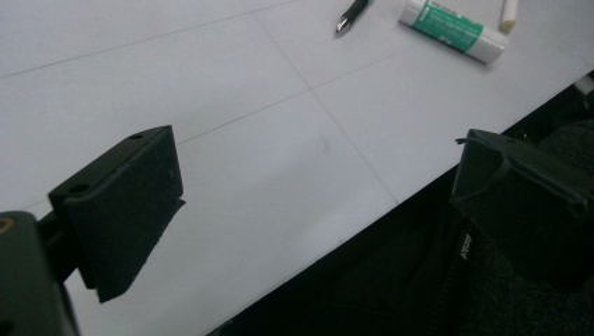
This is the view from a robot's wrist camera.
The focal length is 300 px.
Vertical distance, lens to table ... 0.176 meters
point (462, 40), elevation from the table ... 0.015 meters
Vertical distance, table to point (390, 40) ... 0.000 meters
